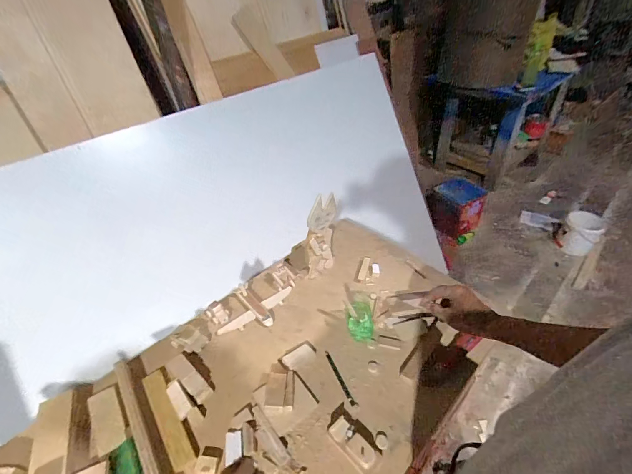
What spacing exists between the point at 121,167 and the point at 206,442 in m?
0.837

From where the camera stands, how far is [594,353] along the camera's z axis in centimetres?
28.0

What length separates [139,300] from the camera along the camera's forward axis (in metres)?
1.202

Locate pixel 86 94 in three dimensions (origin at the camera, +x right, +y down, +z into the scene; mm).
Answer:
(-704, -437, 1004)

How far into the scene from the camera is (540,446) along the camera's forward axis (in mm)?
287

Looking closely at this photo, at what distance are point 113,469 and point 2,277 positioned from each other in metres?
0.775

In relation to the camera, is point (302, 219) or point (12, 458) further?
point (302, 219)

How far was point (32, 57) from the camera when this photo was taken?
894mm

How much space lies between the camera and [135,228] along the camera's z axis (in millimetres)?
1127

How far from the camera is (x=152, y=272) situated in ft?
4.003

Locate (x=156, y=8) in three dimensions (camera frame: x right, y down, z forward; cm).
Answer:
(-47.6, -68.2, 97.5)

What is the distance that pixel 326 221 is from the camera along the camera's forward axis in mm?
767

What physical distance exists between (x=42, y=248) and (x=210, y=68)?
862mm

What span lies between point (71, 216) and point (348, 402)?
3.245 feet

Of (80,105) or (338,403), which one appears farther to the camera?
(80,105)

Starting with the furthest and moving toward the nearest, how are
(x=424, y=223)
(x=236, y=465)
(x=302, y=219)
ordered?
1. (x=424, y=223)
2. (x=302, y=219)
3. (x=236, y=465)

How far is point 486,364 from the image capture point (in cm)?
137.7

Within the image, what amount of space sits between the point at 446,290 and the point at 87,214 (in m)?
1.070

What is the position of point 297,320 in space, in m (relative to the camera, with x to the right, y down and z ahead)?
(-0.042, 0.191, 0.748)

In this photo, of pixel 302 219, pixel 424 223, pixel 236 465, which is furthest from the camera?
pixel 424 223

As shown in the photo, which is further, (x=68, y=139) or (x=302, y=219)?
(x=302, y=219)

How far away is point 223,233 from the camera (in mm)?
1336

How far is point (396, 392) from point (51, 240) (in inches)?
42.58
